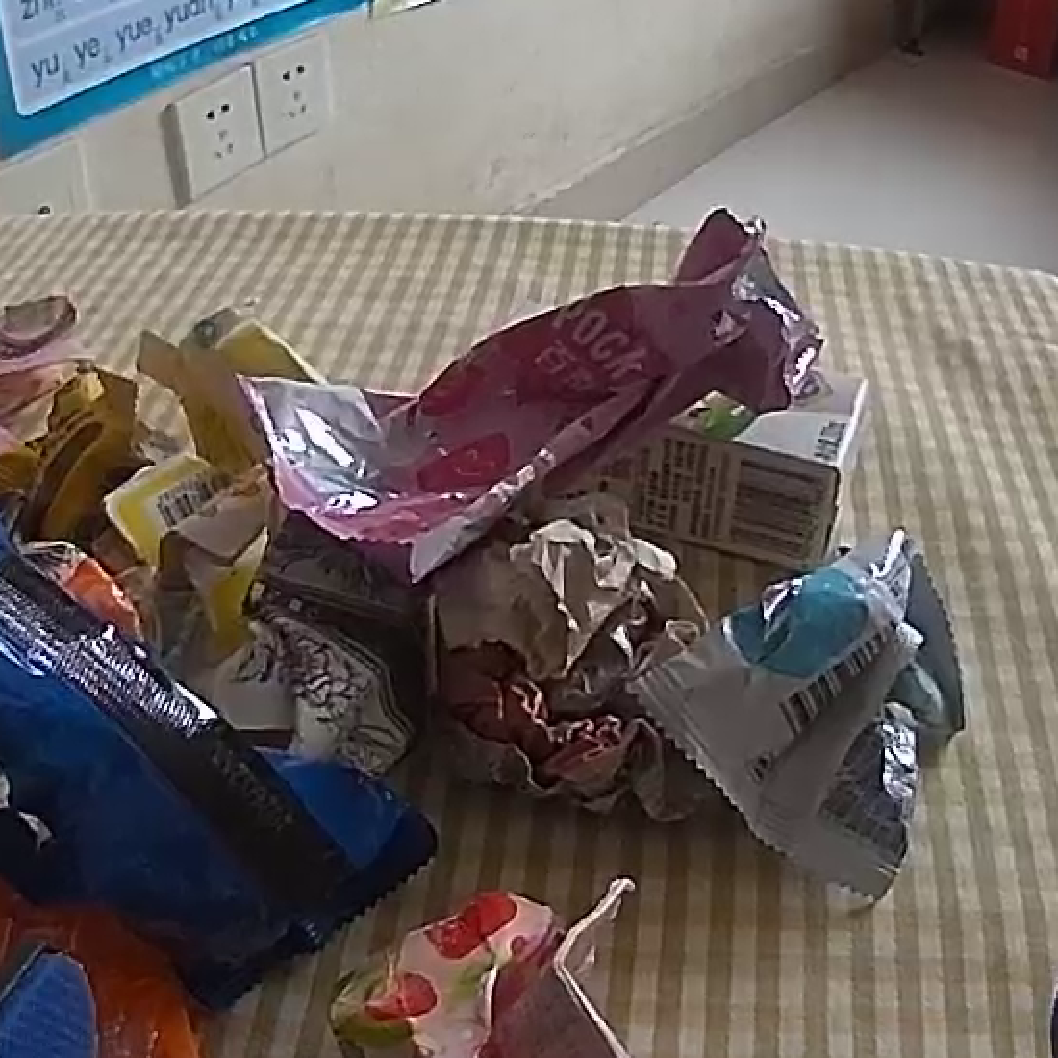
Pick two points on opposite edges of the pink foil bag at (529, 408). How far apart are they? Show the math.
Actual size ~ 12.3 cm
Edge pixels: (282, 496), (805, 312)
Size in pixels = sqrt((805 - 282)**2 + (496 - 312)**2) = 554 px
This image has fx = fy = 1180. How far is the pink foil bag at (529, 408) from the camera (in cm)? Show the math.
Depth = focal length * actual size / size in pixels = 1180 * 12.3 / 554 = 26.2 cm
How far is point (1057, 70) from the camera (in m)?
2.071
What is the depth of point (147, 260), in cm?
45.5
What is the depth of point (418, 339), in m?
0.411
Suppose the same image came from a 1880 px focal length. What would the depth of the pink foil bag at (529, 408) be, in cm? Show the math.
Depth = focal length * actual size / size in pixels = 1880 * 12.3 / 554 = 41.7 cm
